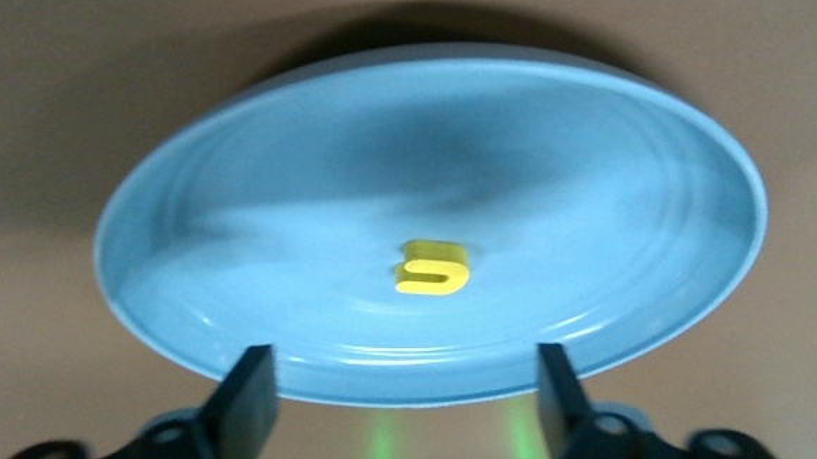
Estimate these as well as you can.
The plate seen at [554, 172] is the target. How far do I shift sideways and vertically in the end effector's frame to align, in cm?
4.4 centimetres right, then 5.6 centimetres up
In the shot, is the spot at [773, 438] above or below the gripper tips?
below
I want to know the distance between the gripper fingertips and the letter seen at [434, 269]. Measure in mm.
33 millimetres
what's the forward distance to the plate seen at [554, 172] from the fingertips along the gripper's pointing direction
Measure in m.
0.007 metres
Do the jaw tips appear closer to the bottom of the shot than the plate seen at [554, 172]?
yes
